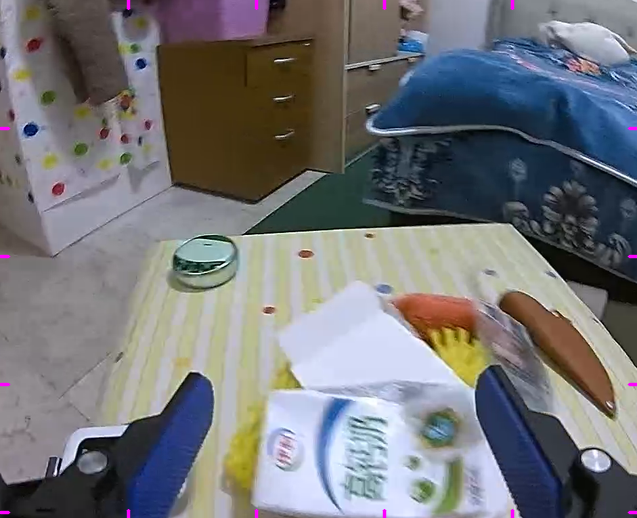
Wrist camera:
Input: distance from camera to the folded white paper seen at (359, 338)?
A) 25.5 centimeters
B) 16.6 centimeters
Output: A)
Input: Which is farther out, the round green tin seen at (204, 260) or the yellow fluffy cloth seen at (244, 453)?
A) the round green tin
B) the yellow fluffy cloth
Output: A)
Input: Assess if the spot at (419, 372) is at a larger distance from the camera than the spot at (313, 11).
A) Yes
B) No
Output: B)
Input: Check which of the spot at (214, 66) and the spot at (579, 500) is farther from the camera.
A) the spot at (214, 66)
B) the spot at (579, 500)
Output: A)
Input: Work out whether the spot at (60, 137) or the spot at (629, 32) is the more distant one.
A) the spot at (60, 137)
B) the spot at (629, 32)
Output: B)
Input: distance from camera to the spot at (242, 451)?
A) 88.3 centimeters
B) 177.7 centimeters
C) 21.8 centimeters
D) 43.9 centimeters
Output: C)
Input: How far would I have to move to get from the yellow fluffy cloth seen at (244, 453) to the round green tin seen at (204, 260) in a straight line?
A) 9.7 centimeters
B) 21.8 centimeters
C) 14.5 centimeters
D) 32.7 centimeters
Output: B)
